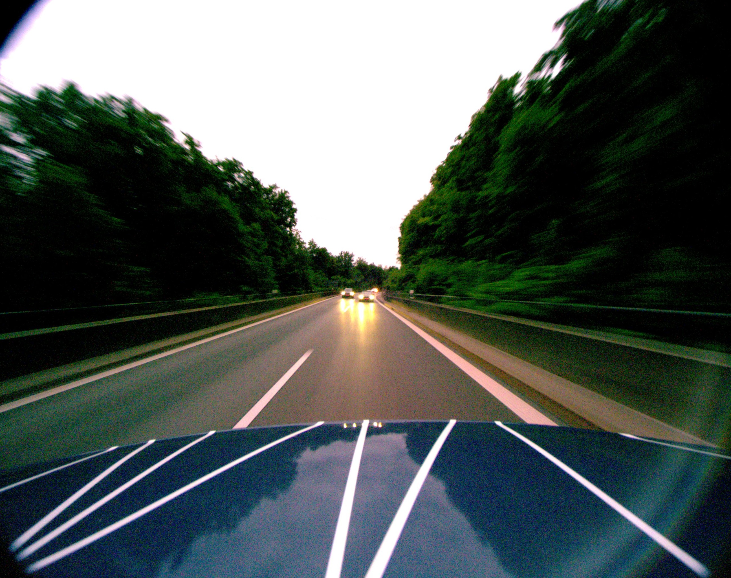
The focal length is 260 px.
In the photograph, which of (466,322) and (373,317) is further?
(373,317)

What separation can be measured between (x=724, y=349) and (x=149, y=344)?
16.6m

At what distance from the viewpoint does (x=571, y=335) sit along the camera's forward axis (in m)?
9.06

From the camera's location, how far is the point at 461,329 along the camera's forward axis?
26.1ft

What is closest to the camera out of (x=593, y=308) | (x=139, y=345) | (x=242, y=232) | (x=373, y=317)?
(x=139, y=345)

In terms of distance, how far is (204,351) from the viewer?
7.28 meters

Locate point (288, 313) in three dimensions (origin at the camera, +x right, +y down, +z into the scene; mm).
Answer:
(-5217, 1444, 17003)

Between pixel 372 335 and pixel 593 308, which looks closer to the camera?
pixel 372 335

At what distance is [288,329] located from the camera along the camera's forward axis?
35.7ft

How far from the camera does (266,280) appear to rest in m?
32.3

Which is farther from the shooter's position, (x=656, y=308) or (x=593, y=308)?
(x=593, y=308)

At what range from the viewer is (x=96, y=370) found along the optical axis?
17.4ft

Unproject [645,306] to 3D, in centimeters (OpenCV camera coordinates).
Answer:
(855, 45, 787)

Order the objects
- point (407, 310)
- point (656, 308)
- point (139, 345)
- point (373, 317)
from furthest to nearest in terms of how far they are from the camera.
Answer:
point (407, 310), point (373, 317), point (656, 308), point (139, 345)

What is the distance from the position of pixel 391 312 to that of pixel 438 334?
34.1 feet

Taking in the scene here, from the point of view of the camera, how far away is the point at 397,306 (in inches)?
886

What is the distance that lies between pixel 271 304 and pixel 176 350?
9.01m

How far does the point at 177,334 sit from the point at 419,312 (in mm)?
10605

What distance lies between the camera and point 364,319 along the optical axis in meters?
14.2

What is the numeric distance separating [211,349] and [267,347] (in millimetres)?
1554

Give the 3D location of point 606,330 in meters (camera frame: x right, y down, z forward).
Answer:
(8.97, 1.42, 9.60)

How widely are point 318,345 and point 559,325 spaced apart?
35.6 ft

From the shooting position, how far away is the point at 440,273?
76.0 ft
